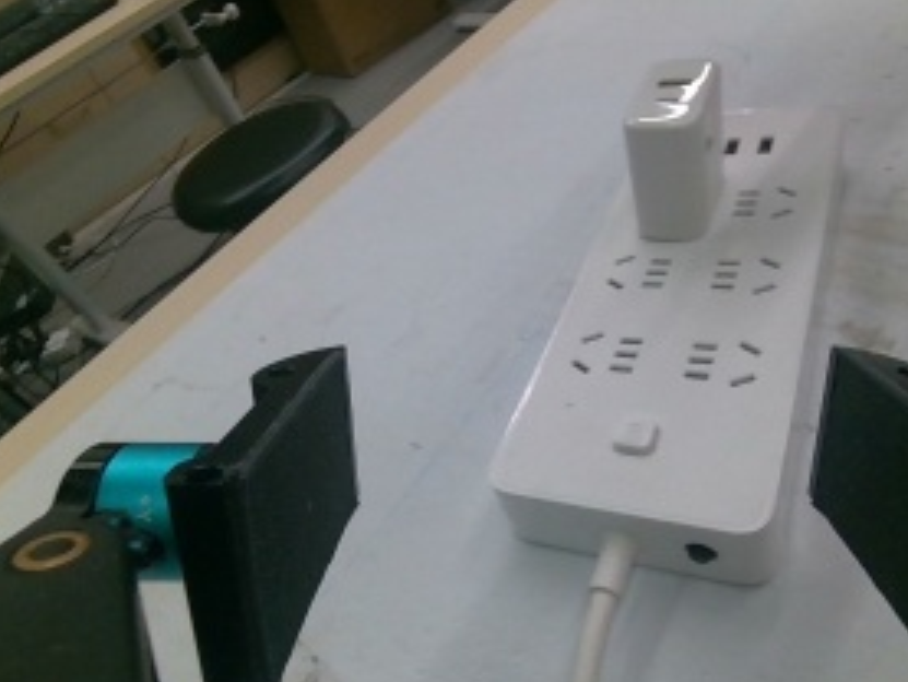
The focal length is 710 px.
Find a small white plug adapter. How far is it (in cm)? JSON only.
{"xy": [673, 126], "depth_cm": 24.2}
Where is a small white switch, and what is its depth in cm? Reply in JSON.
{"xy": [634, 437], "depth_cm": 21.2}
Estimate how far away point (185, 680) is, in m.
0.236
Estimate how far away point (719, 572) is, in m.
0.202
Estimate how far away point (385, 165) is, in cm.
45.7
